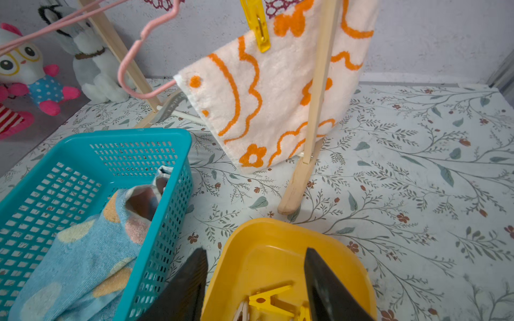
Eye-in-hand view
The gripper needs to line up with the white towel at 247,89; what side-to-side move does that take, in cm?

Should be 1.1 cm to the left.

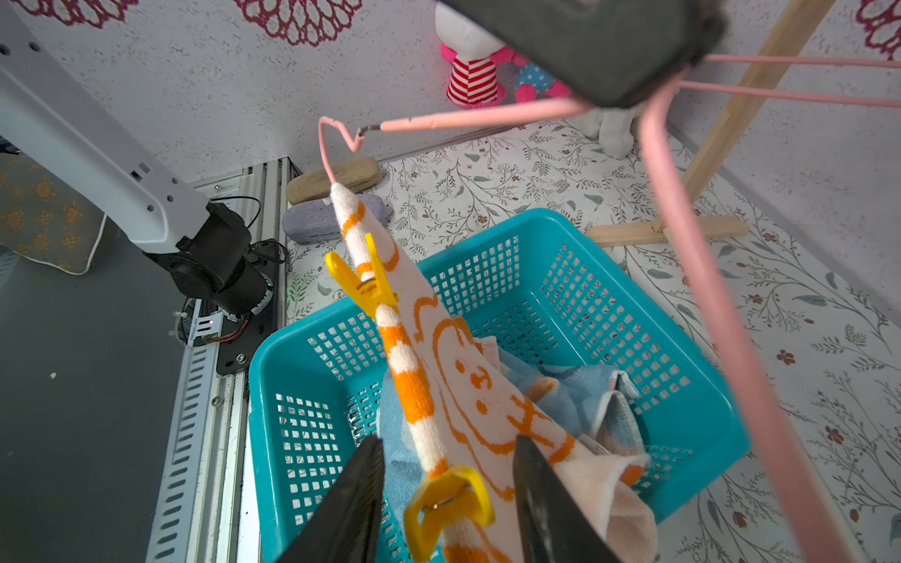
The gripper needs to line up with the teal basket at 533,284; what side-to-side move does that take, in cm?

Should be 11.0 cm to the right.

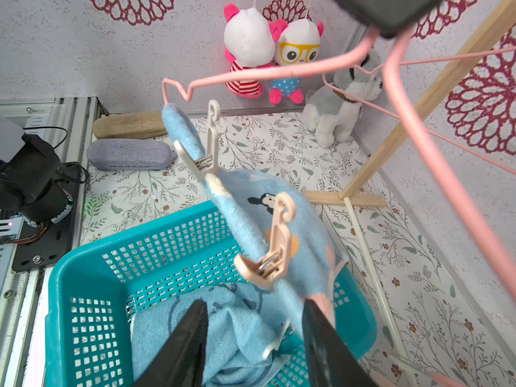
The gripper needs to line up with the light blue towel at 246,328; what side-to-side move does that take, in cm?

Should be 1.1 cm to the left.

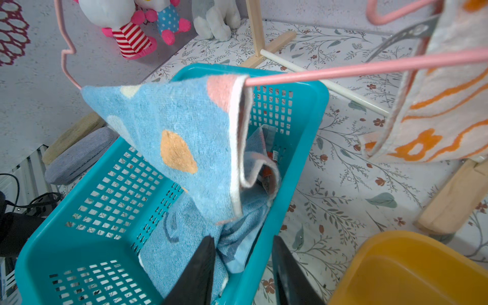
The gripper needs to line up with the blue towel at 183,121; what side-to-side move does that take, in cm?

Should be 4.8 cm to the left.

